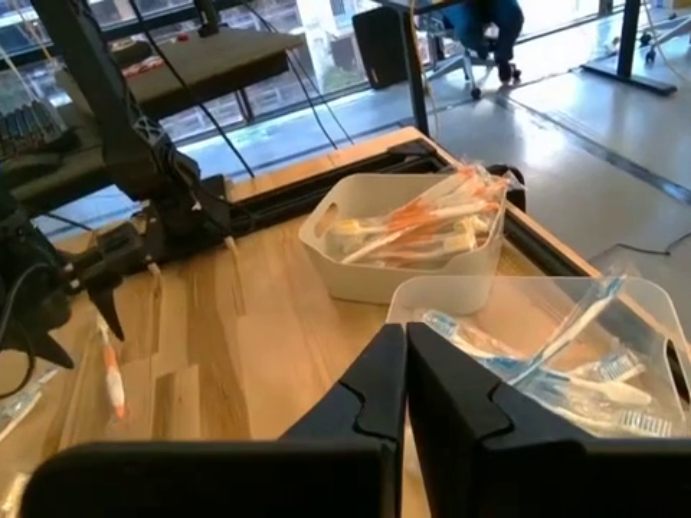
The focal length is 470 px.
**Less than 18 cm between the lens and pixel (81, 262)?**
no

**Estimate the real-world distance between pixel (262, 230) and pixel (246, 115).**
313.6 cm

**Which is nearer to the camera, would you say: pixel (246, 115) or pixel (641, 387)?**
pixel (641, 387)

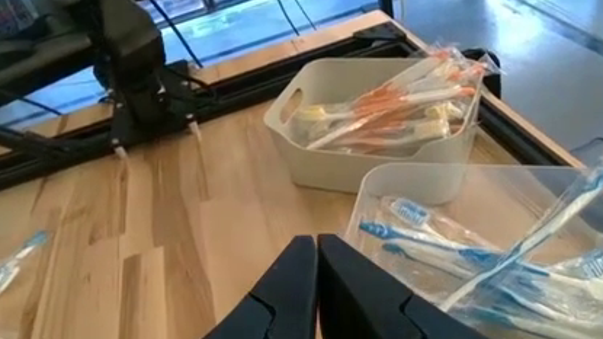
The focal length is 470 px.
**Less than 80 cm between the lens and pixel (435, 114)?**
yes

**Estimate the real-world distance between pixel (108, 262) and pixel (167, 281).**
8.3 cm

**Which is nearer to the camera, would you say: pixel (275, 280) or pixel (167, 281)?**
pixel (275, 280)

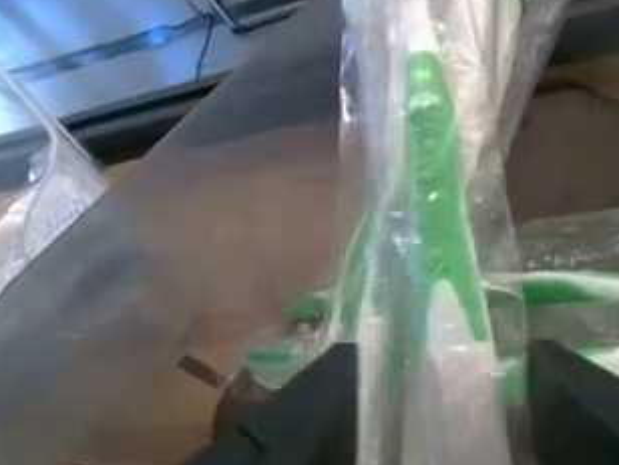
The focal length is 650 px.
**Less than 10 cm between the lens and pixel (559, 65)?**
no

**Estimate the real-world distance between pixel (91, 75) and pixel (23, 77).**
36.9 cm

**Which is nearer to the camera, would you say: pixel (161, 81) or pixel (226, 449)?**
pixel (226, 449)

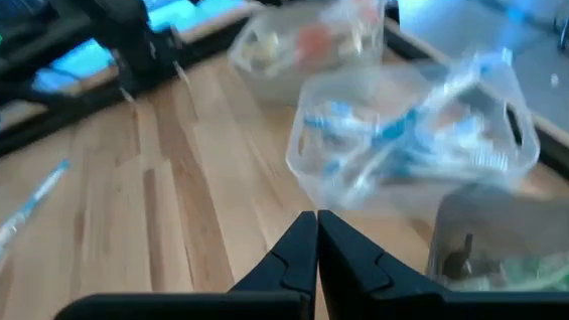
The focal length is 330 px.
**Less than 70 cm between the lens and pixel (219, 110)?**
yes

**Estimate the real-world distance between pixel (219, 110) and pixel (45, 182).**
30.0 cm

**Which is nearer to the camera, would you say: pixel (280, 19) or pixel (124, 263)?**
pixel (124, 263)

